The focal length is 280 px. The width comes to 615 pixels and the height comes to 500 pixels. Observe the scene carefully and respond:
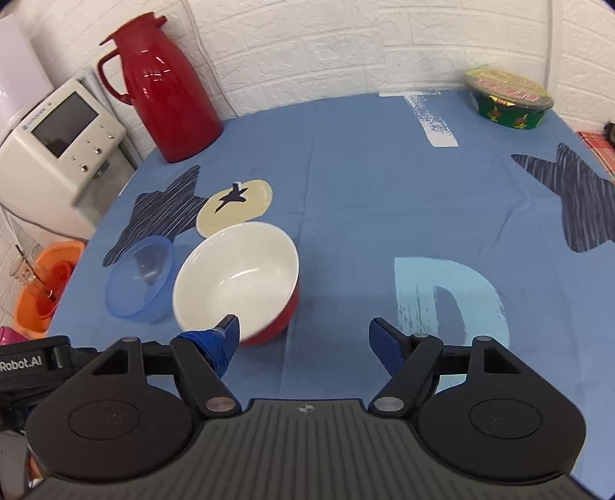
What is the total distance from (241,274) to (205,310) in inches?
1.89

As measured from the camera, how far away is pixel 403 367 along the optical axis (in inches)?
2.79

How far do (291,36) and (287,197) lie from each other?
31.7cm

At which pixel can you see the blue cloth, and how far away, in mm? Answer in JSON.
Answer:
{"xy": [365, 185], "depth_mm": 315}

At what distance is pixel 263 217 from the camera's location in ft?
1.056

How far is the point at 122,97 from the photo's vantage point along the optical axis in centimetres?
39.4

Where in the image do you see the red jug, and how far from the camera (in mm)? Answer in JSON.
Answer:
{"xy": [162, 85], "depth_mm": 385}

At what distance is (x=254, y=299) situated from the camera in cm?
24.9

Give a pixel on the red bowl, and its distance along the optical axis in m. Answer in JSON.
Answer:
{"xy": [246, 277], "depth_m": 0.258}

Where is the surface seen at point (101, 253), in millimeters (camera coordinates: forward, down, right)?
(380, 4, -335)

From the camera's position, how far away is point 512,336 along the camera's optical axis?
0.176 meters

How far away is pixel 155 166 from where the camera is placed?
19.84 inches

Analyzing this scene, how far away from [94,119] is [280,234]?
0.586 m

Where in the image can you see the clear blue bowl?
[140,283]

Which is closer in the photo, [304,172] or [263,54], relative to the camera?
[304,172]

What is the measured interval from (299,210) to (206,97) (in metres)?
0.328

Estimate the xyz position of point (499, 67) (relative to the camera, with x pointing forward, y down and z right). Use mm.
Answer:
(363, -344, 361)

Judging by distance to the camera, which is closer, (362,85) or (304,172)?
(304,172)

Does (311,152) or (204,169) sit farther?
(204,169)

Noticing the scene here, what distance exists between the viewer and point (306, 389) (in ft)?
0.651

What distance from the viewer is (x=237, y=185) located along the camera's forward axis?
1.236 ft
